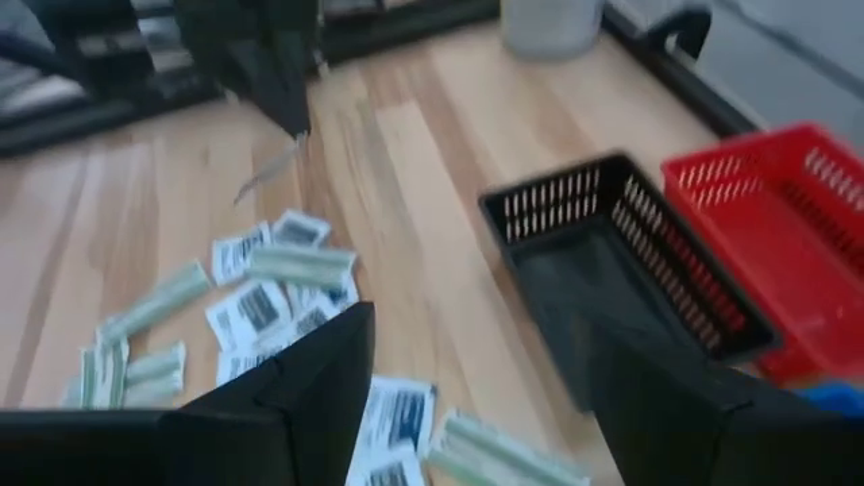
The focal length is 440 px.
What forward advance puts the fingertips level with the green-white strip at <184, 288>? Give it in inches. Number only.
8.6
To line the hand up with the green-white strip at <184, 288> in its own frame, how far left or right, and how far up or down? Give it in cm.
21.0 left / 10.1 down
